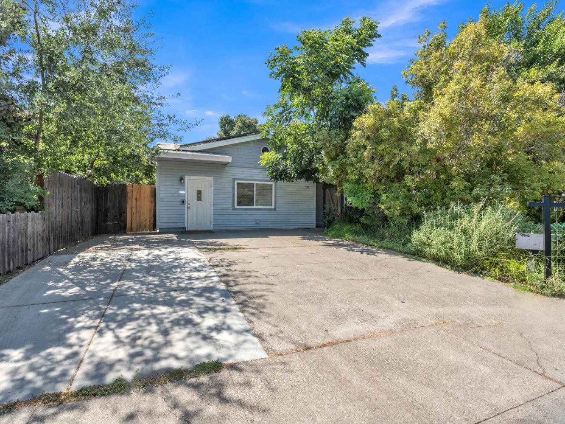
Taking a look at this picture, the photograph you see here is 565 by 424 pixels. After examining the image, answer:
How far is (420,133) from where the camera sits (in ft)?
23.6

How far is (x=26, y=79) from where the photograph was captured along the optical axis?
235 inches

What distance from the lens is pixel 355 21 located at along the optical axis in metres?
10.5

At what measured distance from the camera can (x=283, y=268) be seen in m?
5.37

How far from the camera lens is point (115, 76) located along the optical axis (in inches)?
270

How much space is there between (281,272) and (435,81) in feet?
27.6

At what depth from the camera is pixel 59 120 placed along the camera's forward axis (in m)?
6.54

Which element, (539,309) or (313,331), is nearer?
(313,331)

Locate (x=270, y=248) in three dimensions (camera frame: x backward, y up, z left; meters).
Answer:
(-7.34, -0.97, 0.31)

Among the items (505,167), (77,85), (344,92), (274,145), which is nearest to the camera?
(77,85)

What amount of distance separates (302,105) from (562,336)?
32.1 feet

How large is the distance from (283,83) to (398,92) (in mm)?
4312

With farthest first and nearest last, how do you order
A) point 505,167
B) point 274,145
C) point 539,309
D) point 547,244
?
1. point 274,145
2. point 505,167
3. point 547,244
4. point 539,309

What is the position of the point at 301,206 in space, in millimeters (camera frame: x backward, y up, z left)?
(-13327, 248, -937)

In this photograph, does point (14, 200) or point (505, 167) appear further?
point (505, 167)

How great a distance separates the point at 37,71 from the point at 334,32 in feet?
30.5

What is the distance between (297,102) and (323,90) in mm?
1316

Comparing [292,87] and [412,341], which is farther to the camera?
[292,87]

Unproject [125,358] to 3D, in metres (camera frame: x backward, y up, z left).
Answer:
(-2.35, -1.23, 1.32)

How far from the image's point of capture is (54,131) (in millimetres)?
6966

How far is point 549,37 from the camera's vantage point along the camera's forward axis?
13.0 meters

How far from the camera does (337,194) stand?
10106 mm

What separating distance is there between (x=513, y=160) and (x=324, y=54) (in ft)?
22.1
